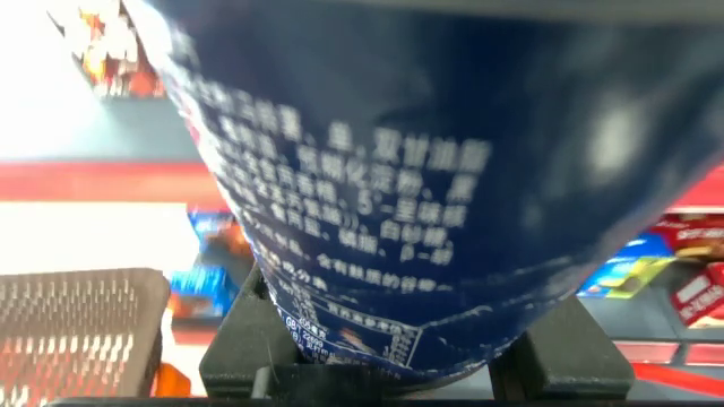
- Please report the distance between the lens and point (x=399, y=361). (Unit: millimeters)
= 67
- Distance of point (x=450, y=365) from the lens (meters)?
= 0.069
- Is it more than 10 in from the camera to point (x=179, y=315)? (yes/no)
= yes
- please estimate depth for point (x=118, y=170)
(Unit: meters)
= 0.318
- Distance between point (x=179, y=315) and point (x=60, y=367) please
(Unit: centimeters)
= 31.2
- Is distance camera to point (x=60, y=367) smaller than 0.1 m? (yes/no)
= no
